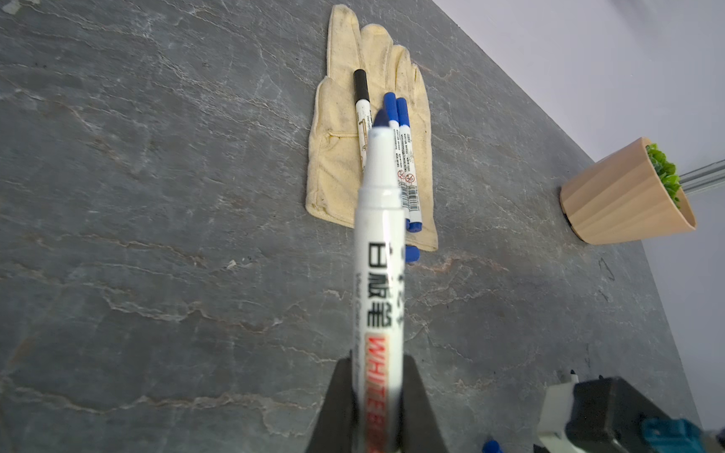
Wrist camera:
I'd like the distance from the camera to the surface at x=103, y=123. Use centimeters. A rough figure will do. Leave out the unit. 17
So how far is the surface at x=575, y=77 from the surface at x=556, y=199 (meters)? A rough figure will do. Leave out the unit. 0.25
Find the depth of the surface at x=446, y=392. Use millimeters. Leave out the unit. 229
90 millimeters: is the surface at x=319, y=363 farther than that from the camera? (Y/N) Y
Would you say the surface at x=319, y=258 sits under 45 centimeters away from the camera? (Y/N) Y
